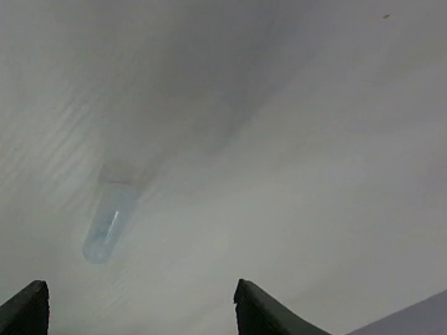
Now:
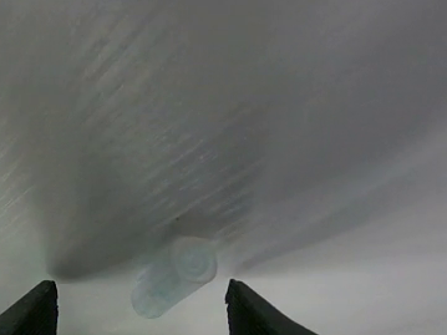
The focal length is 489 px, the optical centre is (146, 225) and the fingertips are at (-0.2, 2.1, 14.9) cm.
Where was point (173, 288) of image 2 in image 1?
[109, 225]
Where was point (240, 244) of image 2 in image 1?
[159, 187]
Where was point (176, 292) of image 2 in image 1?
[111, 231]
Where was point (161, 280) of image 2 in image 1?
[100, 223]
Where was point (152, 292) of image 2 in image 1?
[96, 235]
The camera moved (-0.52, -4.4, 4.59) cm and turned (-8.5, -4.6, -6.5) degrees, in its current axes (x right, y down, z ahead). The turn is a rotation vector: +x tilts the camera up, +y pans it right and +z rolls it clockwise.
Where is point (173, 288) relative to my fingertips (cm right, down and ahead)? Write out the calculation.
In image 1: (109, 225)
Lens distortion: small
Corrected for the turn = (109, 225) rotated by (8.5, 4.6, 6.5) degrees = (153, 150)
Disparity in y = 150 − 288 = -138 px
Pixels from centre = 150 − 225 = -75 px
Depth = (focal length × move down − pixels from centre × move ahead) / disparity = (489 × (-4.4) − (-75) × 4.59) / (-138) = (-2151.6 − (-344.25)) / (-138) = -1807.35 / (-138) = 13.1 cm
Right of the camera = (x − centre x) × depth / focal length = (173 − 146) × 13.1 / 489 = 0.7 cm
Down from the camera = (y − centre y) × depth / focal length = (288 − 225) × 13.1 / 489 = 1.7 cm
From the fingertips = (right, down, depth) − fingertips = (0.7, 1.7, 13.1) − (-0.2, 2.1, 14.9) = (0.9, -0.4, -1.8) cm
Between the fingers? maybe
